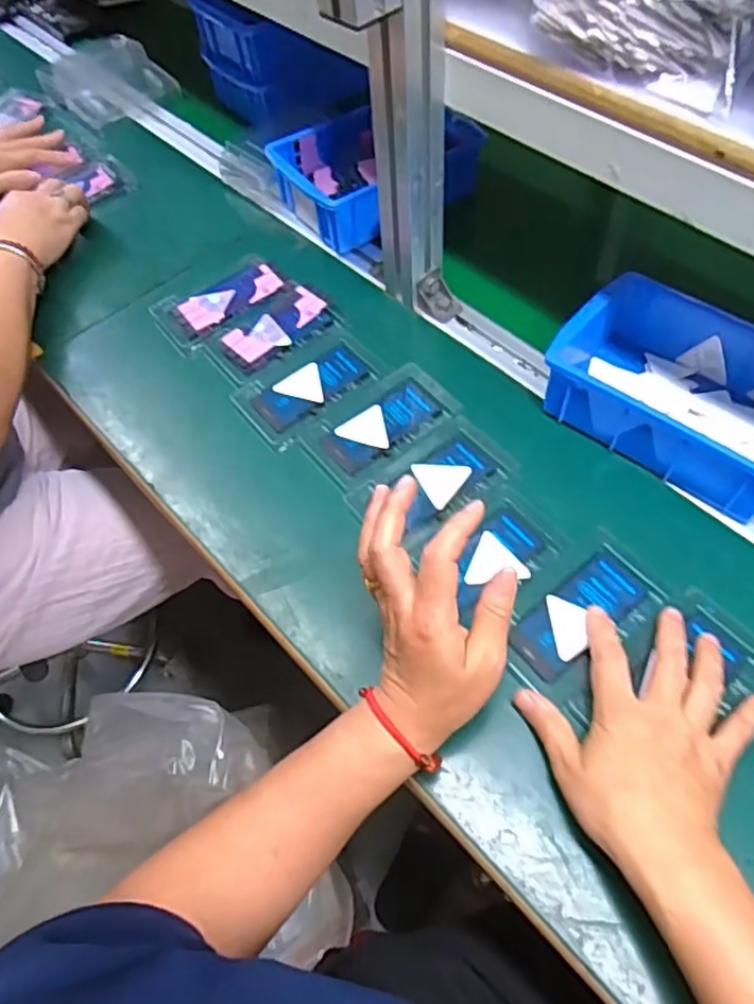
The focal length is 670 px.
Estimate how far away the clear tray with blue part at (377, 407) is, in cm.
56.6
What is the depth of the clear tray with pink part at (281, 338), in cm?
62.8
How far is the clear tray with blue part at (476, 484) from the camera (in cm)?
53.1
